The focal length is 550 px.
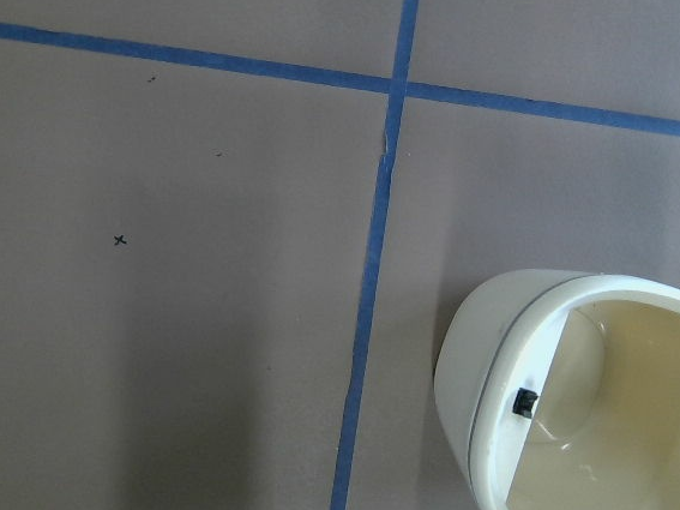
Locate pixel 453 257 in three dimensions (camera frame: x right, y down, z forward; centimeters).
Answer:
(7.6, 0.2, 36.7)

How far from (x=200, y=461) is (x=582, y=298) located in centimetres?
26.6

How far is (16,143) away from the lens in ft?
1.18

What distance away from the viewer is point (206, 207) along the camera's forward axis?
1.194ft

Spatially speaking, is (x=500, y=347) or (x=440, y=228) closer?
(x=500, y=347)

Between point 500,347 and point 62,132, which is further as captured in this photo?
point 62,132

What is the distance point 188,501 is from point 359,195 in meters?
0.23

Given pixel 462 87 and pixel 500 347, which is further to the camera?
pixel 462 87

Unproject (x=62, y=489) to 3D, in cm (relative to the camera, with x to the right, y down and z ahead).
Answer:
(-18.4, 15.5, 36.9)

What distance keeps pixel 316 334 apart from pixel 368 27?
0.20 meters

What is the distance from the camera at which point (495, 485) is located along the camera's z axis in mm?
237

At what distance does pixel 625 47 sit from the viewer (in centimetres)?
36.4

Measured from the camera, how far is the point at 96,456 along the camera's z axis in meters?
0.37

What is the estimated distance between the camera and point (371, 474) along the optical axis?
37.2 centimetres

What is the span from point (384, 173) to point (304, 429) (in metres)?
0.18

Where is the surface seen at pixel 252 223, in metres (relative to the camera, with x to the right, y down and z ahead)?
(-0.057, -0.021, 0.365)

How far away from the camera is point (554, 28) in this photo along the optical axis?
36.3 cm

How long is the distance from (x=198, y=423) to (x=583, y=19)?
0.37 m

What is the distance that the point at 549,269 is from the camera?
1.107 feet

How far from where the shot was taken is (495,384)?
0.780 ft

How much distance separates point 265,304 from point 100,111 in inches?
6.50
